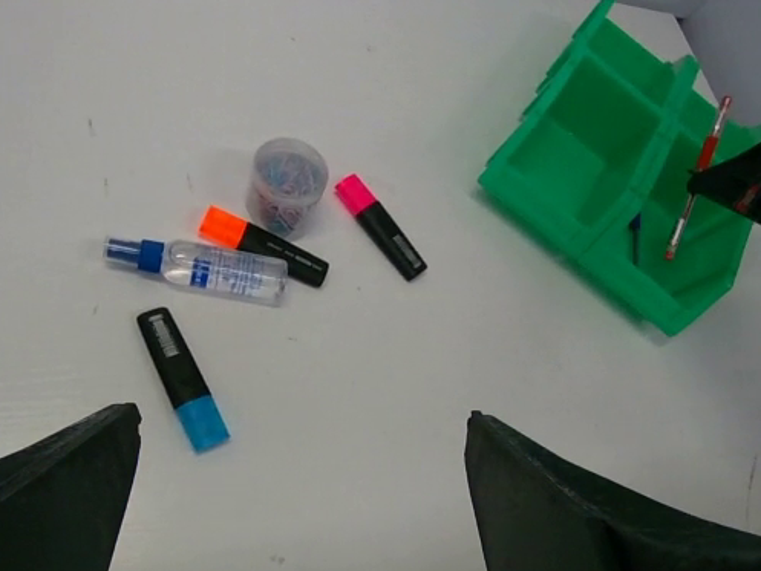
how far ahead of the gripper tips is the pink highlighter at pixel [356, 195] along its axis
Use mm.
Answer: 348 millimeters
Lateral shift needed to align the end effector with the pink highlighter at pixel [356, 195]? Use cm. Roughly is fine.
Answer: Right: 3 centimeters
